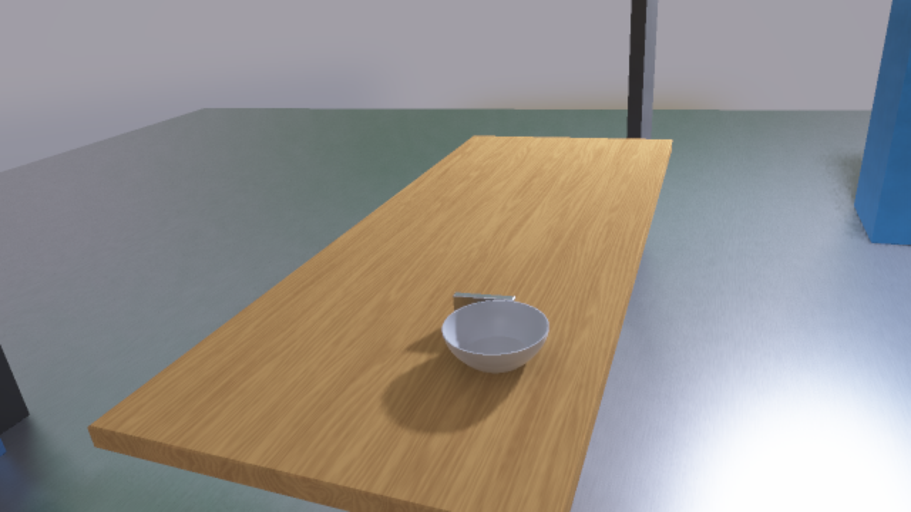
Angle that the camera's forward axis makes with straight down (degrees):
66°
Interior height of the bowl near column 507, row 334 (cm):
4 centimetres
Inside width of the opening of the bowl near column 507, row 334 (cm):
12 centimetres
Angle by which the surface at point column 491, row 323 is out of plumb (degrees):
38°
